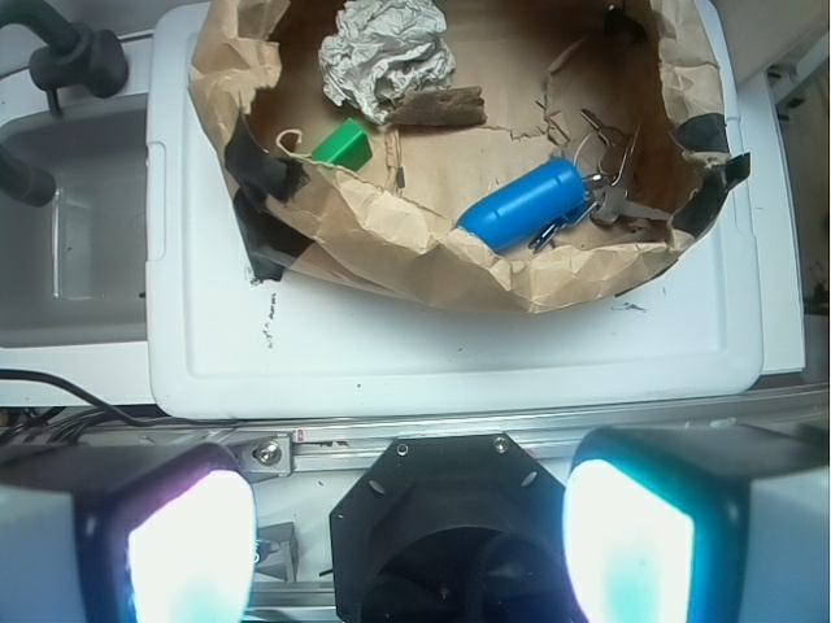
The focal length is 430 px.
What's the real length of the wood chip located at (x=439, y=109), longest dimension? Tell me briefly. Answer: 2.5 inches or so.
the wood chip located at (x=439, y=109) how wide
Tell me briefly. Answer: 0.9 inches, roughly.
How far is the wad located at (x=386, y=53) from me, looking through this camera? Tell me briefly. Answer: Maybe 10.4 inches.
